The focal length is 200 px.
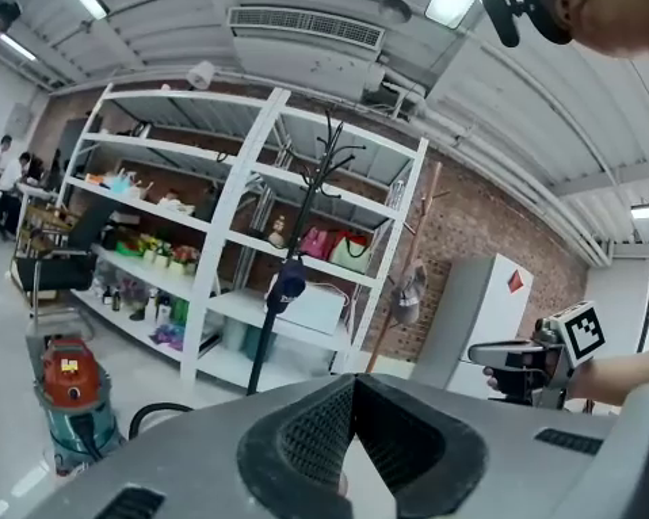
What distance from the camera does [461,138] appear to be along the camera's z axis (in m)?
1.537

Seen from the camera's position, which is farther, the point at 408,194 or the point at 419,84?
the point at 419,84

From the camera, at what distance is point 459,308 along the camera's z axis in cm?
145.3

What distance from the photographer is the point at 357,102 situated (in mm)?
1741

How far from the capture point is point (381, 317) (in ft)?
6.090

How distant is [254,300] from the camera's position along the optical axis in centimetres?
151.8

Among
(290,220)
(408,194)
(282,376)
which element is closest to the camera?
(408,194)

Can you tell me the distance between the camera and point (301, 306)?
1242mm

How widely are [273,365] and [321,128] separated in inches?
68.26

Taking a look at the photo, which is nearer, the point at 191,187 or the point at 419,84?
the point at 419,84

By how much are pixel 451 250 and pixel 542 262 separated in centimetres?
161.5

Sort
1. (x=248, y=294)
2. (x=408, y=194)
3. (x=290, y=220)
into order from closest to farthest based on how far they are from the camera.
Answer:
(x=408, y=194) < (x=248, y=294) < (x=290, y=220)

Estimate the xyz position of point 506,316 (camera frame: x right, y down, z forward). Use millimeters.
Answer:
(1433, 446, 1219)

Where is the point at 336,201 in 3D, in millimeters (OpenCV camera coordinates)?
(77, -391, 1351)

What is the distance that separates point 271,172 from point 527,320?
3.313 metres

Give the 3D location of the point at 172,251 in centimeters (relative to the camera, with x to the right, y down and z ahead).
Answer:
(-115.8, -7.2, 141.8)

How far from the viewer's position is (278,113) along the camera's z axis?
1.190 meters

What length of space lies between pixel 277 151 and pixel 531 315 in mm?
3637

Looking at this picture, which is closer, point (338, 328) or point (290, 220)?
point (338, 328)

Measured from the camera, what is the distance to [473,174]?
73.93 inches

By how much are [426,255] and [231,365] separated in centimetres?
192.0

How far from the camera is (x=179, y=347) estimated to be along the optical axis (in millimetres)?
1209

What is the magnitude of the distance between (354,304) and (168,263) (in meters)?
1.557
